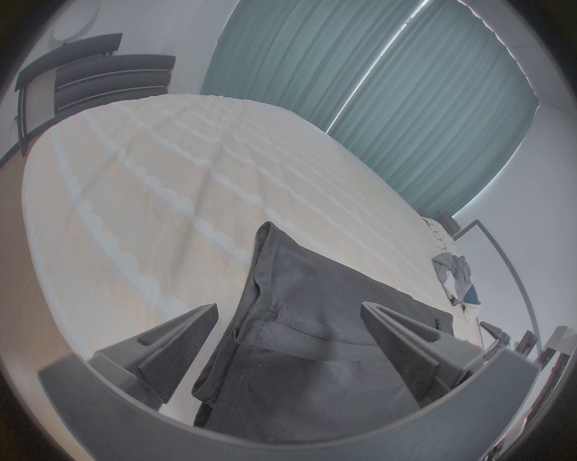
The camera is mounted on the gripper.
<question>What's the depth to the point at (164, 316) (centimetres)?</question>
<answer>8.3 centimetres.</answer>
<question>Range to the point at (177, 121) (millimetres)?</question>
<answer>230 millimetres.</answer>
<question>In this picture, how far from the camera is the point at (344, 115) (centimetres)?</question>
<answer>118.8 centimetres.</answer>
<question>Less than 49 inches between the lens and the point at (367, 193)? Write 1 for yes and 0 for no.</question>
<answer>1</answer>
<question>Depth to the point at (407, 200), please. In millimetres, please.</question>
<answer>1425 millimetres.</answer>
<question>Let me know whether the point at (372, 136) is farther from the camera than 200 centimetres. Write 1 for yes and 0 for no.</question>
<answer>0</answer>
